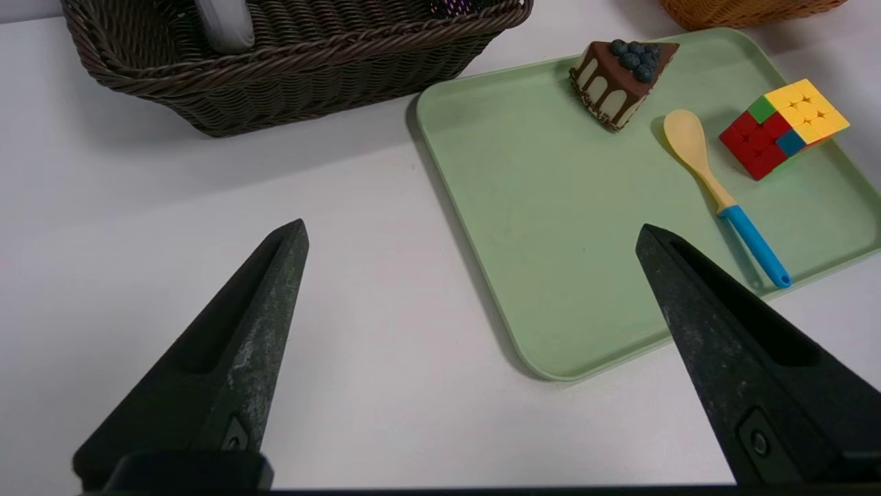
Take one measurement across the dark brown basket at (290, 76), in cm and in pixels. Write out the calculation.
Real span: about 26.4 cm
Opposite edges: (85, 68), (464, 68)
Span in the image = 464 - 85 = 379 px
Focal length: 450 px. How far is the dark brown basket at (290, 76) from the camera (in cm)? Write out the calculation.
Depth = focal length * real span / span in the image = 450 * 26.4 / 379 = 31.3 cm
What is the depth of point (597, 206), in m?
0.370
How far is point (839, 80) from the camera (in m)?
0.478
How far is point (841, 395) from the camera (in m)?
0.071
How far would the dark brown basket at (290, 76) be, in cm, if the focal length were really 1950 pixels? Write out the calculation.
Depth = focal length * real span / span in the image = 1950 * 26.4 / 379 = 135.8 cm
